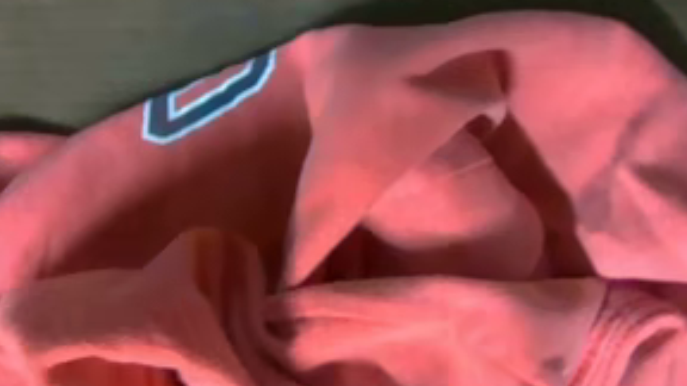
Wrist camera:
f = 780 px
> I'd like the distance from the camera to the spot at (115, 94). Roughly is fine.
About 0.25 m.
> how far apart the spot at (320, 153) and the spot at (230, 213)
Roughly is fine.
About 0.05 m.
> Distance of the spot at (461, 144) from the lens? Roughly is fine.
About 0.18 m.
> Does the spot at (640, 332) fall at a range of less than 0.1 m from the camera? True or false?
False.
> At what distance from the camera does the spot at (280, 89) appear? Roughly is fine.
About 0.22 m.
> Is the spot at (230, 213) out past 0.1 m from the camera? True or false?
True.
